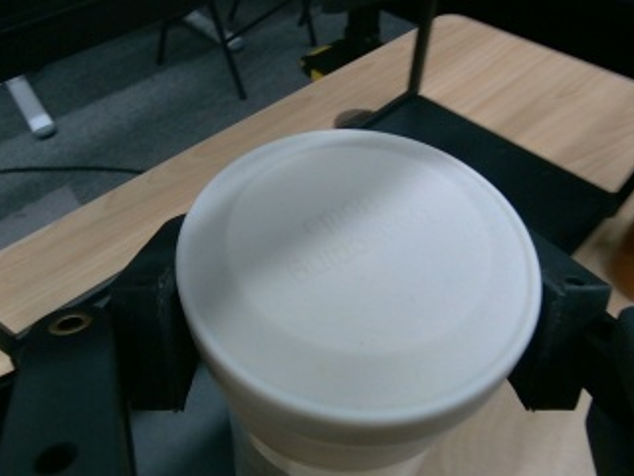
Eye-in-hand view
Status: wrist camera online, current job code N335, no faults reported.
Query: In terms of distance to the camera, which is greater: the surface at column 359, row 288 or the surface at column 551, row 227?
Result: the surface at column 551, row 227
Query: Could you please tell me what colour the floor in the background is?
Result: Dark grey
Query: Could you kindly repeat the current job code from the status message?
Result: N335
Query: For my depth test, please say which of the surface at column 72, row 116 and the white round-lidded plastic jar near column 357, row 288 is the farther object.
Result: the surface at column 72, row 116
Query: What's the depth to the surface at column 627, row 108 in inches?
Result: about 17.0 inches
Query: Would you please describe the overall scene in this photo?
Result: A container with a round white lid fills the middle of the view, with dark gripper parts on either side of it. Behind it are a light wood-grain tabletop and a black stand or frame. A dark grey floor with some furniture legs and a cable can be seen in the background.
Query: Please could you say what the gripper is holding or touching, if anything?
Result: The gripper appears to be holding a container with a round white lid between its dark jaws.
